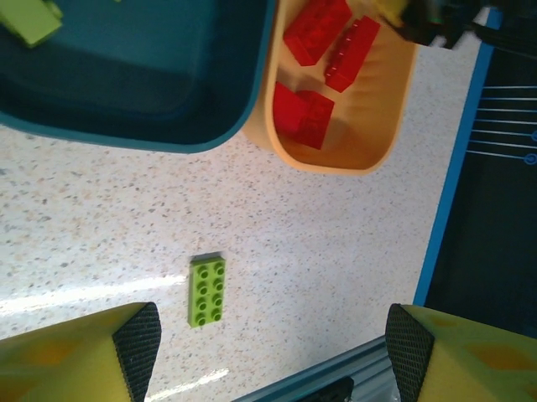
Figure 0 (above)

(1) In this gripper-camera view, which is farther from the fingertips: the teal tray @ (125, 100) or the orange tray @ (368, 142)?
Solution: orange tray
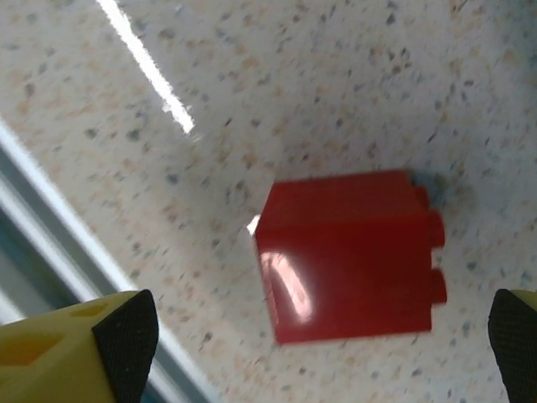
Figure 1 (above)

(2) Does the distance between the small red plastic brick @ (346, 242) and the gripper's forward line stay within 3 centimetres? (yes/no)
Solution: yes
